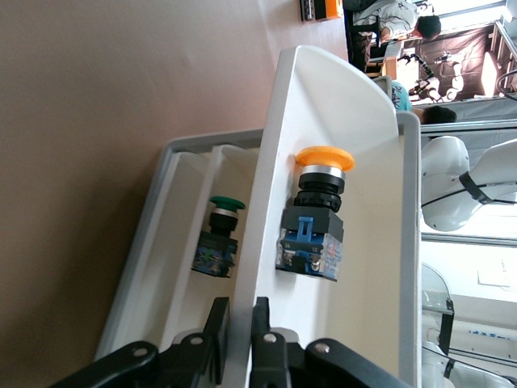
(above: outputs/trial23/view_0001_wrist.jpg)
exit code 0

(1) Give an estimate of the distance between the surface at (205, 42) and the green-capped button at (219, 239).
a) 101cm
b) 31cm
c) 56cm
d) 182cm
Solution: b) 31cm
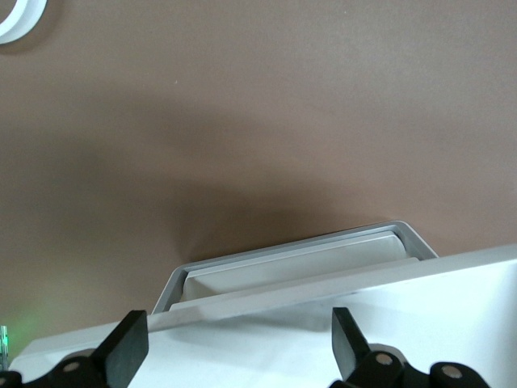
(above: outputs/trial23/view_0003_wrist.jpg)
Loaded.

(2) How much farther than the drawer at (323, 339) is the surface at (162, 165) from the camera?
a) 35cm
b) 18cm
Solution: b) 18cm
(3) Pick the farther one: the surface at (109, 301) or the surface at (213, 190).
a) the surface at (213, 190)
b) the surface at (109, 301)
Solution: b) the surface at (109, 301)
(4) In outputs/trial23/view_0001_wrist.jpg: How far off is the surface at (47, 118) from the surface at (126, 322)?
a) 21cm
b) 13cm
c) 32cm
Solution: a) 21cm
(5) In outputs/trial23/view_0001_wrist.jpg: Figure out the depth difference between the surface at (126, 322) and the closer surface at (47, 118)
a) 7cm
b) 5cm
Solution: b) 5cm
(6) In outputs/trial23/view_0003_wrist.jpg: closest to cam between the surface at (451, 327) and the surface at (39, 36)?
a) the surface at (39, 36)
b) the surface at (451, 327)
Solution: b) the surface at (451, 327)
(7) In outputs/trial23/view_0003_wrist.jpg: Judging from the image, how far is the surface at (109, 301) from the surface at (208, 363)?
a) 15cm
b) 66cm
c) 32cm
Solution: c) 32cm
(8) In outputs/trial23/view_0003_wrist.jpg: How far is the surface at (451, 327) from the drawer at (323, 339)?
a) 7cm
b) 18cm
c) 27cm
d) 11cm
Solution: a) 7cm
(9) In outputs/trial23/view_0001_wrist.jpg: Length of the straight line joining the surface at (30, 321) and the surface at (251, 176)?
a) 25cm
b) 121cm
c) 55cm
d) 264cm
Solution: a) 25cm
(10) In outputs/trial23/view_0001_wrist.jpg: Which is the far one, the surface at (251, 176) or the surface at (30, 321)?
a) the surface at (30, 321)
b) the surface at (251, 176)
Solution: b) the surface at (251, 176)
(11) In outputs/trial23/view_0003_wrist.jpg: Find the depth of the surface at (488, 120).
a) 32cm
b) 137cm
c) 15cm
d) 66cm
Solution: a) 32cm
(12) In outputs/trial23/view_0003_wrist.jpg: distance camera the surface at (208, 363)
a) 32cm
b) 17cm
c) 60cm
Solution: b) 17cm
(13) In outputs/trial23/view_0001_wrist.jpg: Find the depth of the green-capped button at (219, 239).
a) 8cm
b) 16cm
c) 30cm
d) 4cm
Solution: c) 30cm
